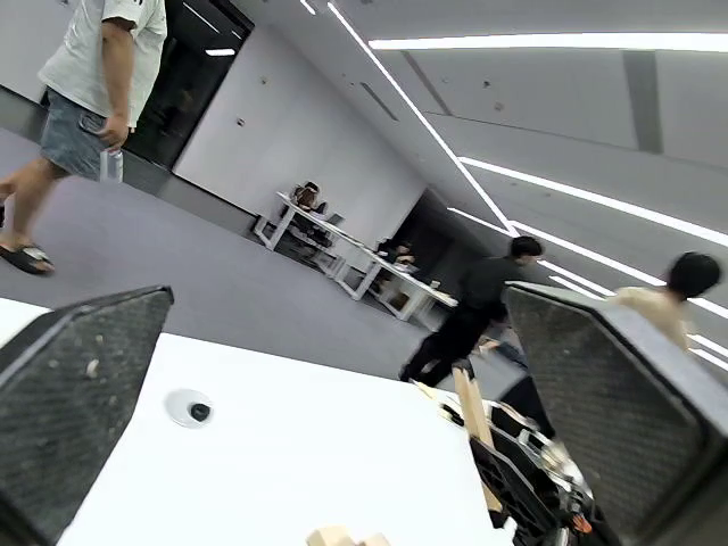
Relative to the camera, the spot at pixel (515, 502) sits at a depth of 27.6 cm.
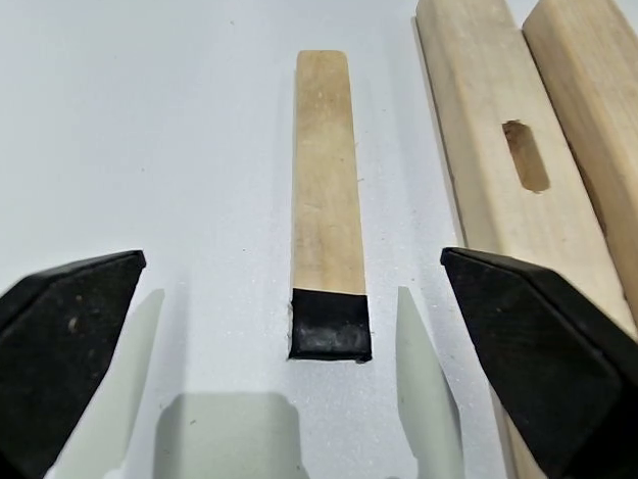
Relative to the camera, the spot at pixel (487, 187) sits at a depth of 12.2 cm.
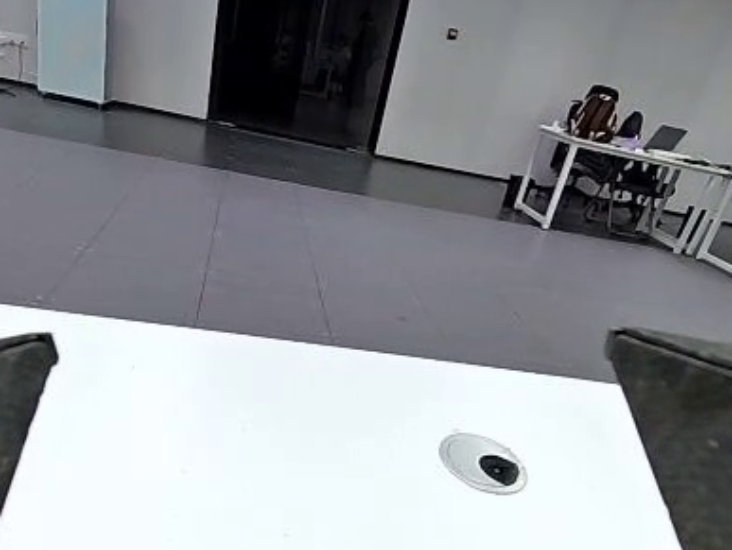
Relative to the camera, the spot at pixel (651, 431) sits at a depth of 8.3 cm.
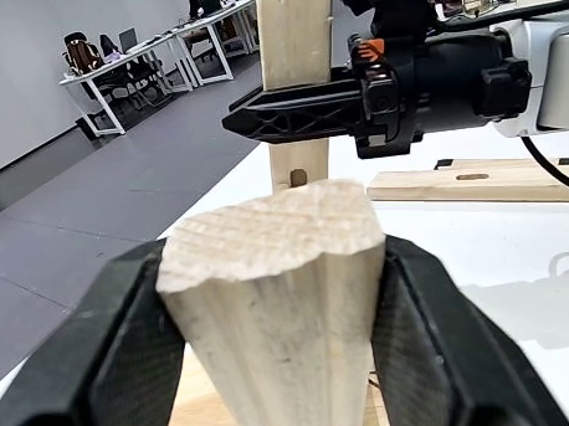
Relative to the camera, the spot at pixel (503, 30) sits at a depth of 19.4 cm.
